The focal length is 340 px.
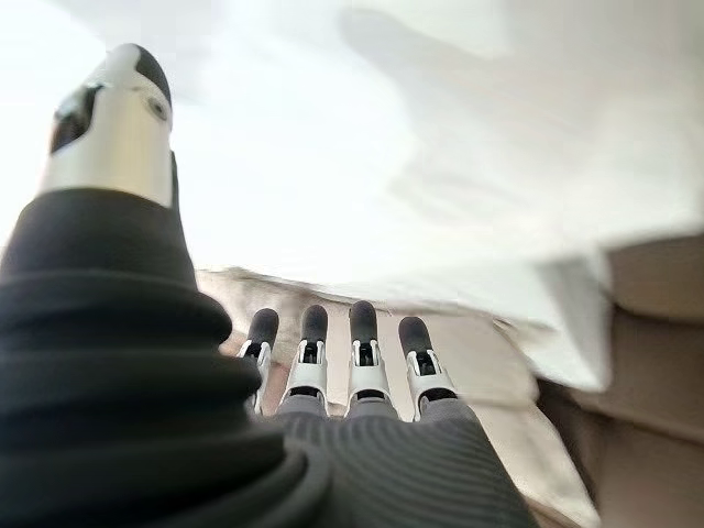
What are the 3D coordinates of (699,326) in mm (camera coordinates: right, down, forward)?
(631, 138, 597)

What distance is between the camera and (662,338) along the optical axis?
62.3cm

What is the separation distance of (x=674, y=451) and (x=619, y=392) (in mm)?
105

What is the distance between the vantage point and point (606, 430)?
636 millimetres

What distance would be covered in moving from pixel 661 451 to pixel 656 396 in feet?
0.28

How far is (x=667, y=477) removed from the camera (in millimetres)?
559

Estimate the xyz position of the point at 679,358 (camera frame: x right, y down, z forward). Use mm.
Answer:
(601, 193, 601)

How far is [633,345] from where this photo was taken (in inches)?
25.33

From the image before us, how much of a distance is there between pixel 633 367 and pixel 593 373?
0.10 meters

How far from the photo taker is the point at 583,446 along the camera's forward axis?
618mm

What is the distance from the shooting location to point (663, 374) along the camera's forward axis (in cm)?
60.7

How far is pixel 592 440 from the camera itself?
0.63 meters

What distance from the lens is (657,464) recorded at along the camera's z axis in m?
0.57

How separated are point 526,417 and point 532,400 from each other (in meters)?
0.03

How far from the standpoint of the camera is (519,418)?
63.4 centimetres

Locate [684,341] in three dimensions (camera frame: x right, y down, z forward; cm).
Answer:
(61.3, 16.6, 60.3)
